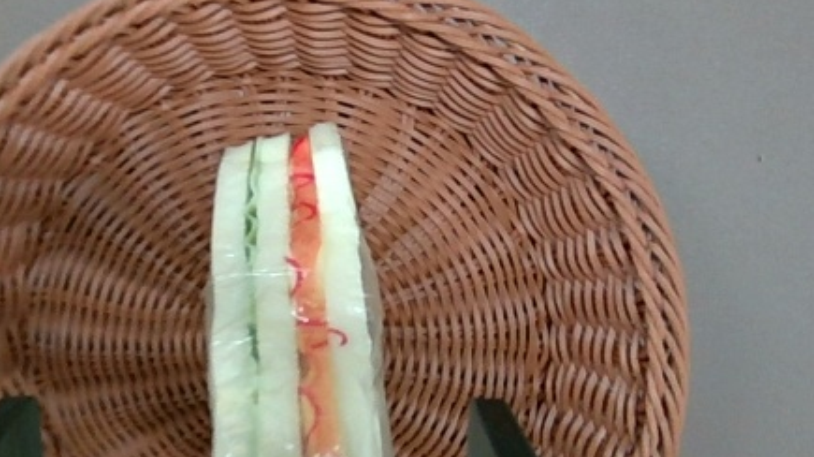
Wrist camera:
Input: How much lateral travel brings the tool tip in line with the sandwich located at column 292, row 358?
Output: Right by 0.6 centimetres
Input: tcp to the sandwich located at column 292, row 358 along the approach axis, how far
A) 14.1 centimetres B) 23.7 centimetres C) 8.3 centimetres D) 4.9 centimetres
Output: D
